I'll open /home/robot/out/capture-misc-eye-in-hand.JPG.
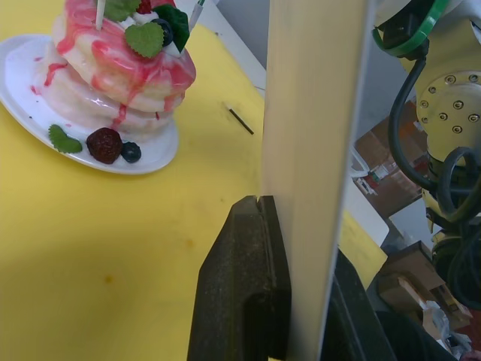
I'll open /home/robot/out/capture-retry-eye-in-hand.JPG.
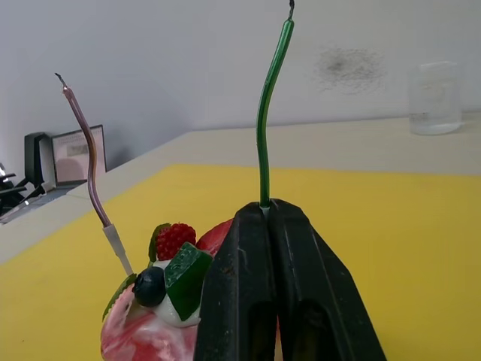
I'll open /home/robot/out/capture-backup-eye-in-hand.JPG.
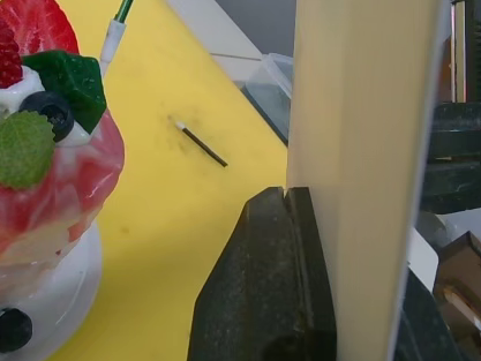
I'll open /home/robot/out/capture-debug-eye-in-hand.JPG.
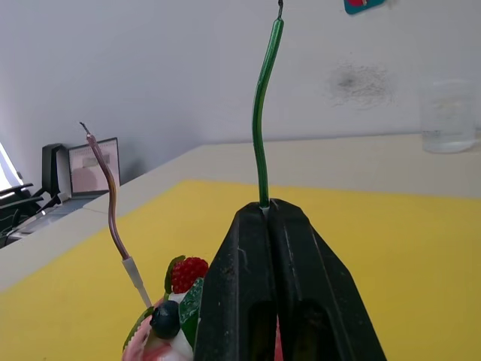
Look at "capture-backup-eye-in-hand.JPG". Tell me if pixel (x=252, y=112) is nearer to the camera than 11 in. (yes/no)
No
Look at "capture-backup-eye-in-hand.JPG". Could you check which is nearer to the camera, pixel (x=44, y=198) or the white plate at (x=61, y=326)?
pixel (x=44, y=198)
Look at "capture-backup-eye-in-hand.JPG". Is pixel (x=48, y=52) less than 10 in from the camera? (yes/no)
Yes
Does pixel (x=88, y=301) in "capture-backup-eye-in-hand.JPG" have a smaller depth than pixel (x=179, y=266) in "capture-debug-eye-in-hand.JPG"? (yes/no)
No
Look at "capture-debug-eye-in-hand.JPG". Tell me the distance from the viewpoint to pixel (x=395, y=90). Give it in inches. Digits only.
20.5
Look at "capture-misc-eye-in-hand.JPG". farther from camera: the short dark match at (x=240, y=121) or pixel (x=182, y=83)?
short dark match at (x=240, y=121)
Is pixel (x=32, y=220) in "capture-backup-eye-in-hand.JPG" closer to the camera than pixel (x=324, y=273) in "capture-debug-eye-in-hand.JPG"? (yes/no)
No
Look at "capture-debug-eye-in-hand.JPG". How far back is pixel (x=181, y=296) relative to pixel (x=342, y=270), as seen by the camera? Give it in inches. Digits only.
2.4
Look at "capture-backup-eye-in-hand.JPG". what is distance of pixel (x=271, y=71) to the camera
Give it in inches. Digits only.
18.6
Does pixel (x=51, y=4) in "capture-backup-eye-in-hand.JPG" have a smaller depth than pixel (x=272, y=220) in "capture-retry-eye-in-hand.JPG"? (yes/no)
No
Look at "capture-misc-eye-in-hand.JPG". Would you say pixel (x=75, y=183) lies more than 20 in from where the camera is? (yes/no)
No
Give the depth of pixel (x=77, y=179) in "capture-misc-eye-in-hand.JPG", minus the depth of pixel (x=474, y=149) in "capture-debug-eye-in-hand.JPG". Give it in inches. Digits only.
-9.4
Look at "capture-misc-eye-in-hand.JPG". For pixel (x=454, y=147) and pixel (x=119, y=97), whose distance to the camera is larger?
pixel (x=454, y=147)
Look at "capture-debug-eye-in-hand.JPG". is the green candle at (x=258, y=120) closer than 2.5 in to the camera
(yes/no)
No
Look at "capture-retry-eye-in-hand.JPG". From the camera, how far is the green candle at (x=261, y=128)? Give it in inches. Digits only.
3.8
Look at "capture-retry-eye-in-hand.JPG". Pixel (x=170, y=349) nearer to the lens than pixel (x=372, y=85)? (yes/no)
Yes
